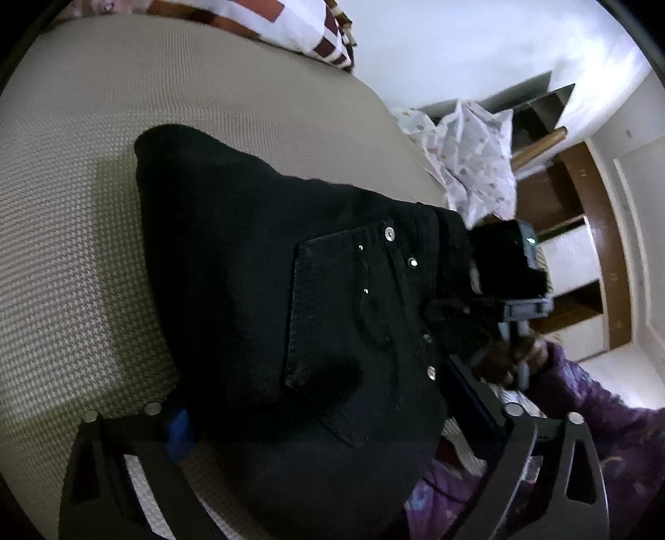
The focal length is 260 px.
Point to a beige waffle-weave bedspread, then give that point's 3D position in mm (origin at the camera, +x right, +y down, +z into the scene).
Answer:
(167, 104), at (-120, -127, 122)

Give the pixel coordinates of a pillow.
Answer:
(291, 25)

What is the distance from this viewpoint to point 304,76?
288 mm

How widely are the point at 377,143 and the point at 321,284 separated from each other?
36.3 cm

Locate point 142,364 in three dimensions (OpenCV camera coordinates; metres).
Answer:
(-0.083, 0.037, 0.084)

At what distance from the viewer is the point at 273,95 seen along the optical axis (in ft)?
0.714

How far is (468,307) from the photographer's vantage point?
0.206m

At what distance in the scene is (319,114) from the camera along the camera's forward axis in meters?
0.276

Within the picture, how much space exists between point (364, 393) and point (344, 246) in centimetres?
7.9

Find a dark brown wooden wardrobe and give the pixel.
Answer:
(582, 233)

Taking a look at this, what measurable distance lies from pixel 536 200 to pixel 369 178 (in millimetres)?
4405

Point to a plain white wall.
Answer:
(436,46)

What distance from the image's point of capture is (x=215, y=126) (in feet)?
0.498

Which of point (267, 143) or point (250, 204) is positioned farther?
point (267, 143)

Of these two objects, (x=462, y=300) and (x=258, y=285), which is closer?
(x=258, y=285)

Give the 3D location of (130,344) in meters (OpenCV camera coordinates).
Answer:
(-0.088, 0.029, 0.083)

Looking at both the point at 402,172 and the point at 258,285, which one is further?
the point at 402,172

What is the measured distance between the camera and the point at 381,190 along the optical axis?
32.4cm

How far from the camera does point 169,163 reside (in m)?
0.079

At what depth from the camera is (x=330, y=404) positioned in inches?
4.08

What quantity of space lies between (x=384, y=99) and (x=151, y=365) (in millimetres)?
1014
